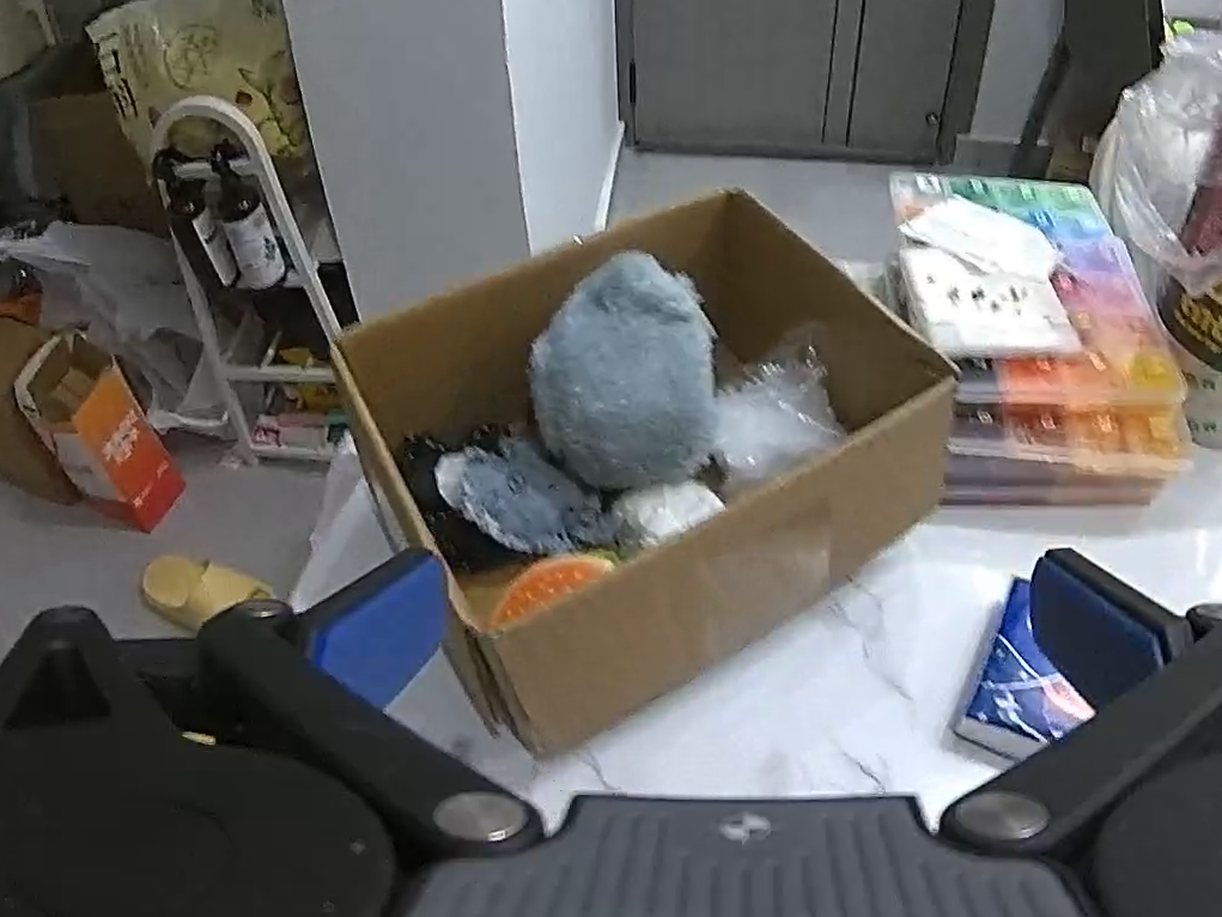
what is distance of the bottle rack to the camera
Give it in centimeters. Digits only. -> 114.2
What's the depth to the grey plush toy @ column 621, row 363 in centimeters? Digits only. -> 35.1
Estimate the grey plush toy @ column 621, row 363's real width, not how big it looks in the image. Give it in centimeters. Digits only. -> 7.4
